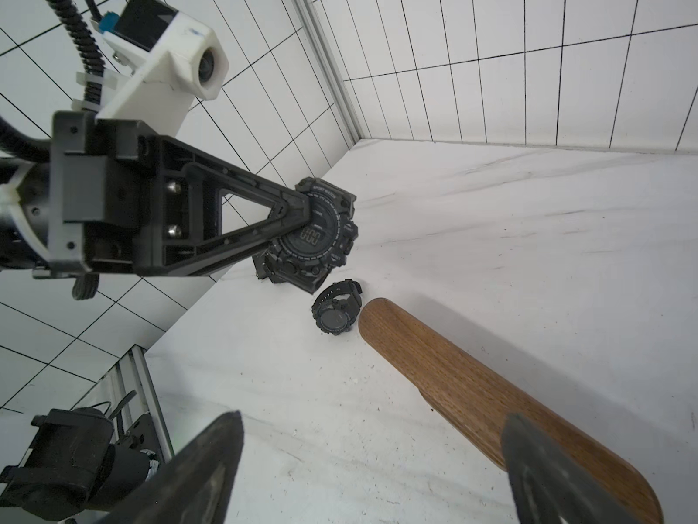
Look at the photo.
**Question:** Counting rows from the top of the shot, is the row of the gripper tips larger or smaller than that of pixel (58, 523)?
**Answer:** smaller

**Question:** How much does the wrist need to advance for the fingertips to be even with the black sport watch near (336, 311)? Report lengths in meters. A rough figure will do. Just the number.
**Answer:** 0.27

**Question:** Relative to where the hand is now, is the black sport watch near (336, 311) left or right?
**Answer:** left

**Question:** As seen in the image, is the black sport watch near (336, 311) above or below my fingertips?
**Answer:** above

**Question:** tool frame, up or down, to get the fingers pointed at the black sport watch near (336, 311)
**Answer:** down

